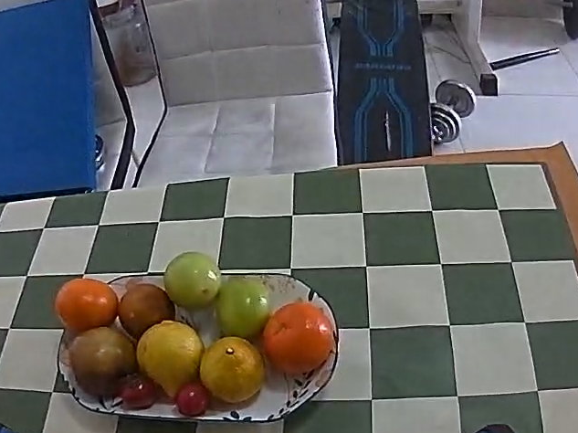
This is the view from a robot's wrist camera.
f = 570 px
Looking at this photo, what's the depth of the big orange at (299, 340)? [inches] 18.7 inches
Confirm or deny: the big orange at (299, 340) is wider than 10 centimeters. no
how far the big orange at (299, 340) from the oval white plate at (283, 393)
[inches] 2.2 inches
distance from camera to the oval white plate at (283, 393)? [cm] 49.4 centimeters
